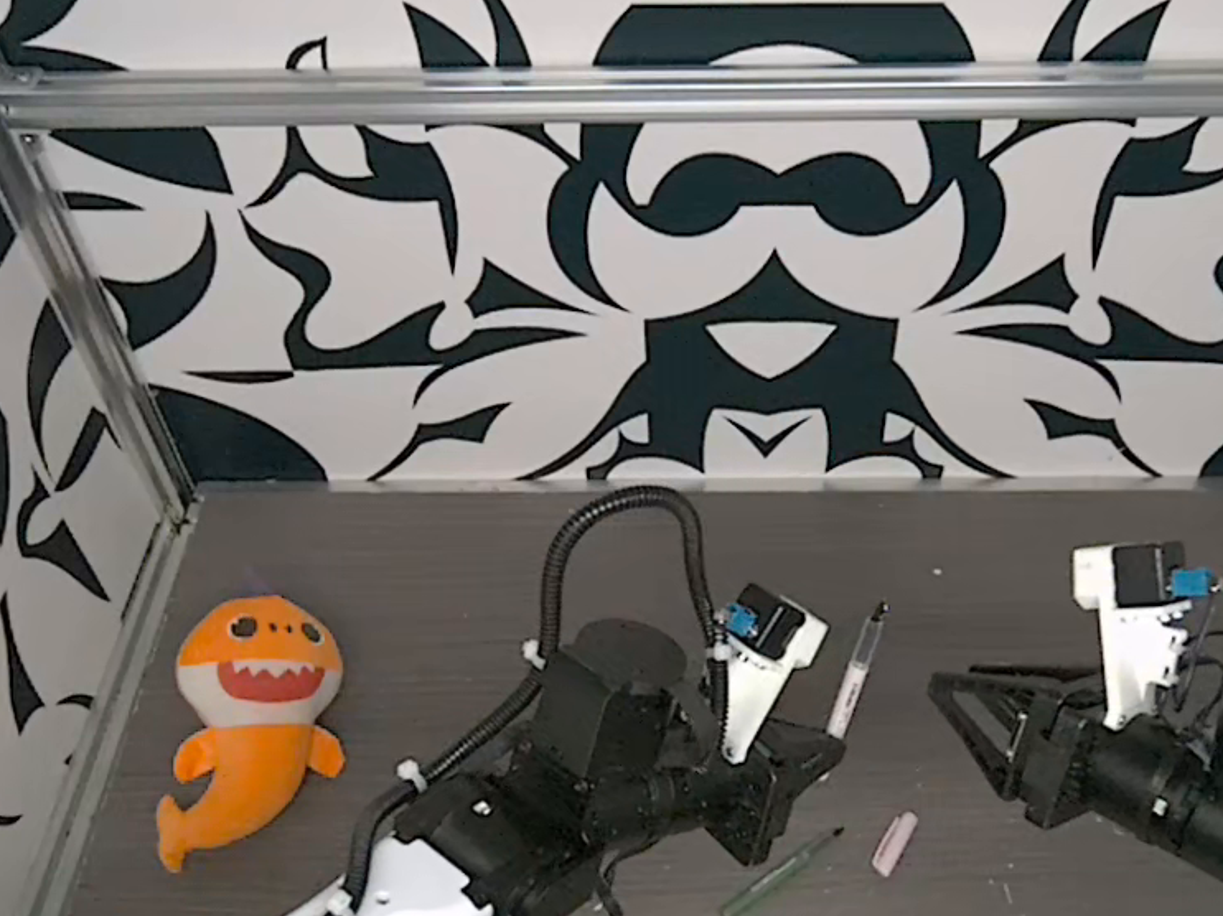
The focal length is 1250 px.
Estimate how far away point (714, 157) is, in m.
1.028
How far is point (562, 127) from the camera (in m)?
1.017
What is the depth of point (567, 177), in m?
1.038
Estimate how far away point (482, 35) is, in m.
0.945
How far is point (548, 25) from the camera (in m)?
0.942
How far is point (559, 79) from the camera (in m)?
0.976
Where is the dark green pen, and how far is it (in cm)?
(752, 893), 95.8 cm
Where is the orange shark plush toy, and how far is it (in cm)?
(257, 676), 98.5 cm
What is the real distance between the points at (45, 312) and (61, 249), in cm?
5.9
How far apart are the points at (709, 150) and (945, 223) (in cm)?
21.4
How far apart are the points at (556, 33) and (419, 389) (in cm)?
37.8
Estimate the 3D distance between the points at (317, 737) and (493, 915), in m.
0.525
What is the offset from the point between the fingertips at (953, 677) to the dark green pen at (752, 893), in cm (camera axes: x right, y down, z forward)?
-10.5, 17.7, 25.4
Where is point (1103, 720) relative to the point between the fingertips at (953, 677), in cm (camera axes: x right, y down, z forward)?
5.8, 1.8, -8.4
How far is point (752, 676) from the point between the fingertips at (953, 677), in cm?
11.5
